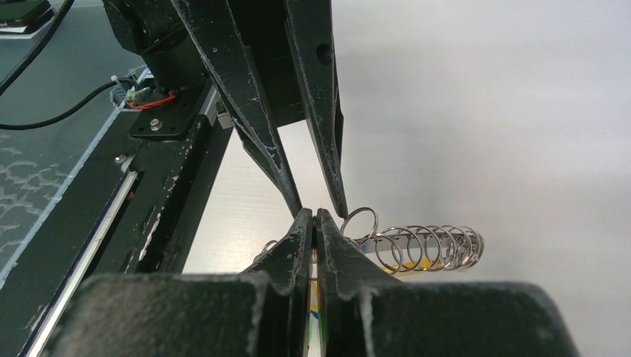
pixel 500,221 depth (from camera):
10.3 in
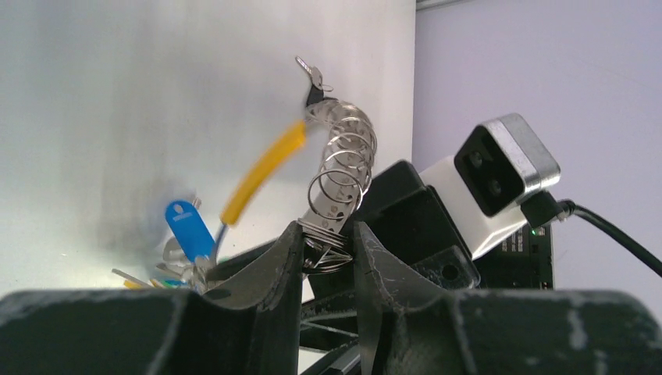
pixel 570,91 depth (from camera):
26.3 in
